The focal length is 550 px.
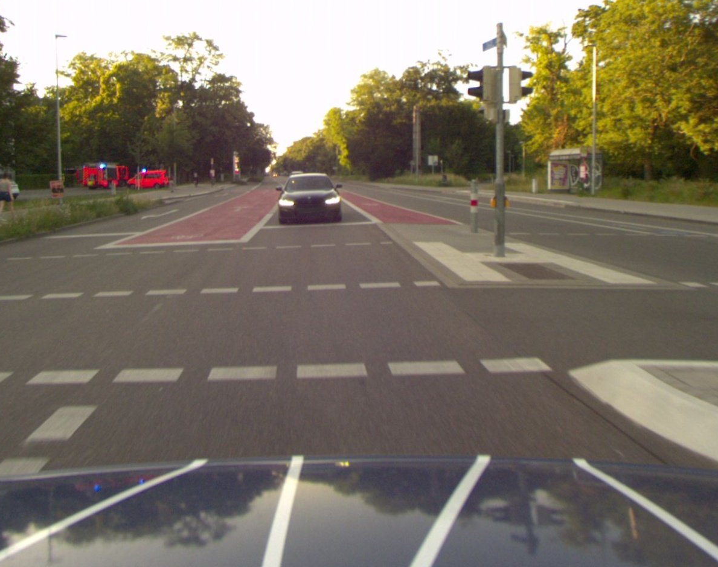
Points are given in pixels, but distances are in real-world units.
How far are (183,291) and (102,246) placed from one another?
6730 millimetres

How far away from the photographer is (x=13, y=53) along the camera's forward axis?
2447 centimetres

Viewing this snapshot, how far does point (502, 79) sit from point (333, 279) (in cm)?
427

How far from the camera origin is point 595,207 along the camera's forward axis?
24.7 metres

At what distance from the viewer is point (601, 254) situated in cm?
1140

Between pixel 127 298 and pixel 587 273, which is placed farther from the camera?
pixel 587 273

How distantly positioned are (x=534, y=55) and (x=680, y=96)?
1552 inches

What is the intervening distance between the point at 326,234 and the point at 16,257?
732 centimetres

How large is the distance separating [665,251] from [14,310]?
38.3ft

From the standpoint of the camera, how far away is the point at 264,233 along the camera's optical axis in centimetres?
1442

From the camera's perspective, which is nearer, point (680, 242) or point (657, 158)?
point (680, 242)

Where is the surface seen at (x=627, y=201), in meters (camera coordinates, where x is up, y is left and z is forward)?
(4.24, -13.12, 28.69)

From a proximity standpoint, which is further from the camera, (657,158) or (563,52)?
(563,52)

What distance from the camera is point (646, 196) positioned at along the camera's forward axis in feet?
93.6

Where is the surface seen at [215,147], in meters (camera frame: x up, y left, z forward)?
(19.38, 20.93, 75.04)

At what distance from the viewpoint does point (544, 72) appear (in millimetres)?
66385

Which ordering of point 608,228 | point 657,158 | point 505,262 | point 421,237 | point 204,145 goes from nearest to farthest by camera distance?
point 505,262
point 421,237
point 608,228
point 657,158
point 204,145

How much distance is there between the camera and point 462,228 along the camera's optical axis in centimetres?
1572

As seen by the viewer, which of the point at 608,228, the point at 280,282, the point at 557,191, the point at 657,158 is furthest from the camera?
the point at 657,158

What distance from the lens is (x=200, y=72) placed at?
67.5 meters

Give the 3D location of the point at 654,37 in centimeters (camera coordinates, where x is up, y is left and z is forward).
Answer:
(2001, -2374, 4460)

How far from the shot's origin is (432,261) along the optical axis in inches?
390

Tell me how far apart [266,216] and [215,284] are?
12.2 metres
